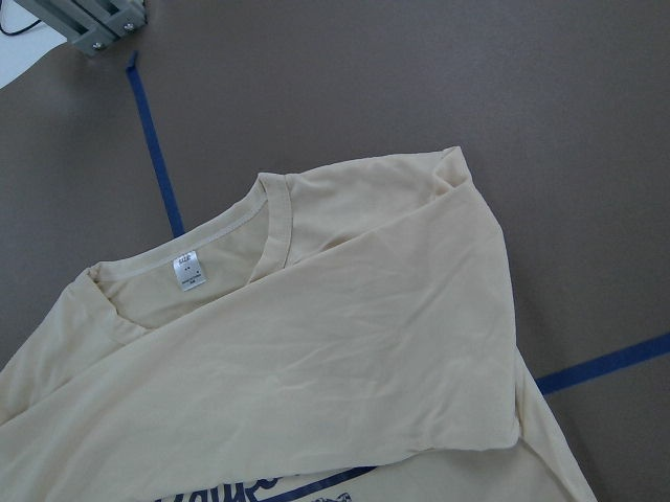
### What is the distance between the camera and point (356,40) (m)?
Approximately 0.354 metres

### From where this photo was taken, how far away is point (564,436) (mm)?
Approximately 275 millimetres

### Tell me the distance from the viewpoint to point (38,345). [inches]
Approximately 15.1 inches

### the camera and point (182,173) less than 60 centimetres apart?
Yes

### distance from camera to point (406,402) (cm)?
Approximately 29.8 centimetres

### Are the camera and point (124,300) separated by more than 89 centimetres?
No

